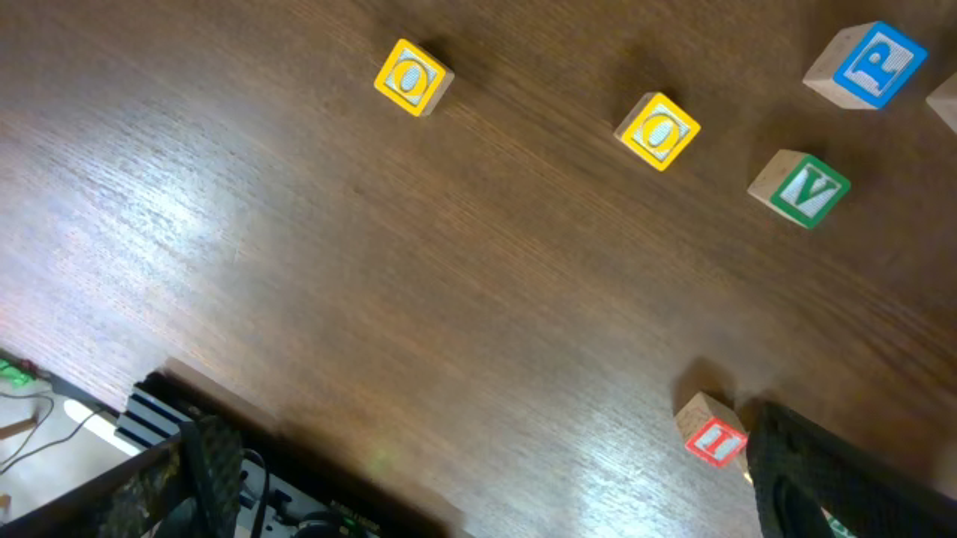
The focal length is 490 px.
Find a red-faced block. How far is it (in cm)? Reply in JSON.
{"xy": [709, 425], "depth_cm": 30.9}
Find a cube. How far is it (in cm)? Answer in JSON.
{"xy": [413, 79], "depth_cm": 26.3}
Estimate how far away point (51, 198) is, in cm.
35.5
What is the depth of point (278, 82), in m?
0.305
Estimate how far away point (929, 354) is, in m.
0.306
